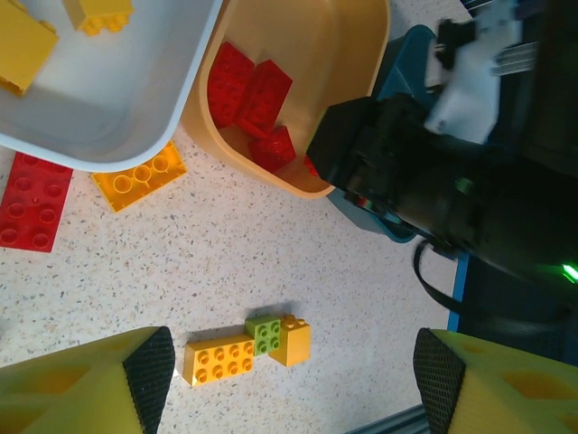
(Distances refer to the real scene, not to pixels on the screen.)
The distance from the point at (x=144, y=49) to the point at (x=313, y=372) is 38.6 cm.
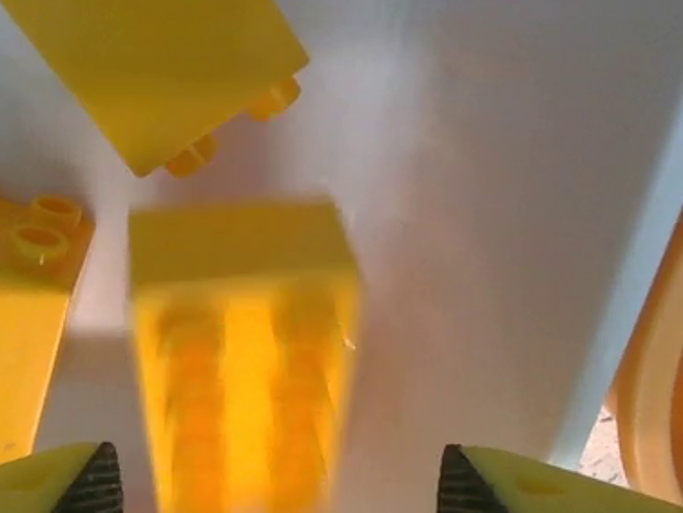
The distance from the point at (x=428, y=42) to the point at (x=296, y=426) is 7.5 cm.
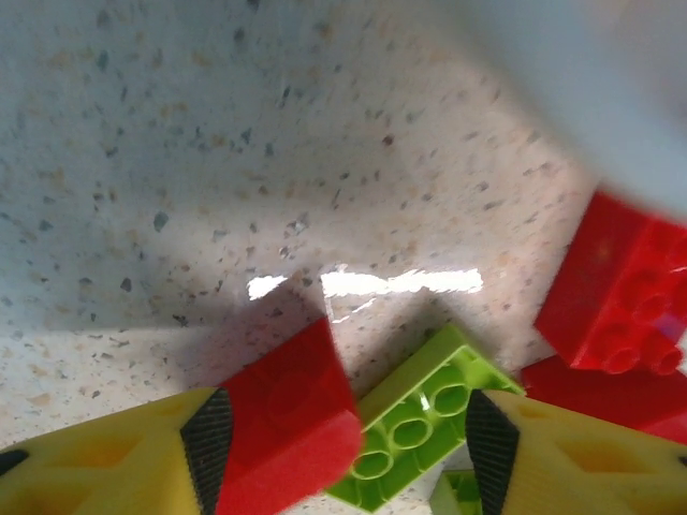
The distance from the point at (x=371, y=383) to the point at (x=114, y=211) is 8.4 cm.
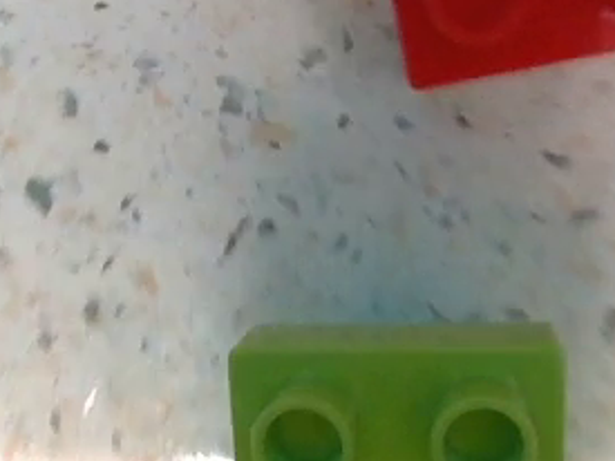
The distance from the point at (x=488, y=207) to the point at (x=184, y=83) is 3.9 cm.
